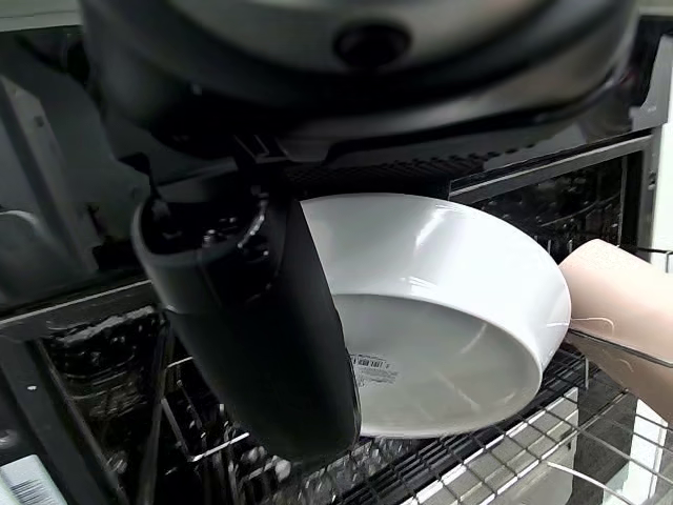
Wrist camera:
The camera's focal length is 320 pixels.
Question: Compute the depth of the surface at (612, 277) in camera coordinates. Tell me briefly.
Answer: Looks like 0.205 m.

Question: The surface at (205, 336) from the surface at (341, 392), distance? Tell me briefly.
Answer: I'd say 0.036 m.

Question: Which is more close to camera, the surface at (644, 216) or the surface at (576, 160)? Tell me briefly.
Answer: The surface at (576, 160) is nearer.

